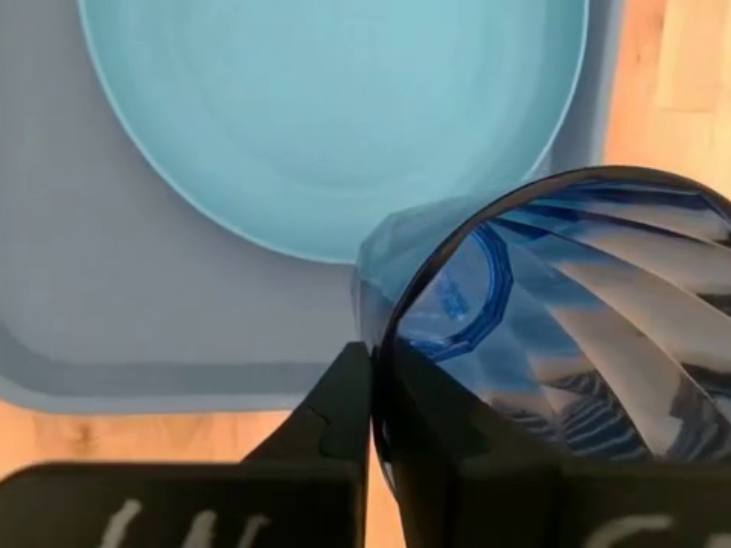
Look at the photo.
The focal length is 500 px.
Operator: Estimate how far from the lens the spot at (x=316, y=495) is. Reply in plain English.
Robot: Close to 3.5 cm.
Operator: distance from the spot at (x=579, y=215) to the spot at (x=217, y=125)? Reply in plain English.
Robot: Roughly 18.3 cm.
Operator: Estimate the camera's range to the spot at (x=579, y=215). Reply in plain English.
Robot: Estimated at 13.7 cm.
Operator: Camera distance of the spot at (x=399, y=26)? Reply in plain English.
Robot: Around 26.6 cm.
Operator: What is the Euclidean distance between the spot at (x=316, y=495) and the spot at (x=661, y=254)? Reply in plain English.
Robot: ~12.9 cm
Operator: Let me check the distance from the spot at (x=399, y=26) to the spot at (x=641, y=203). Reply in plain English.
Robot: Around 18.6 cm.
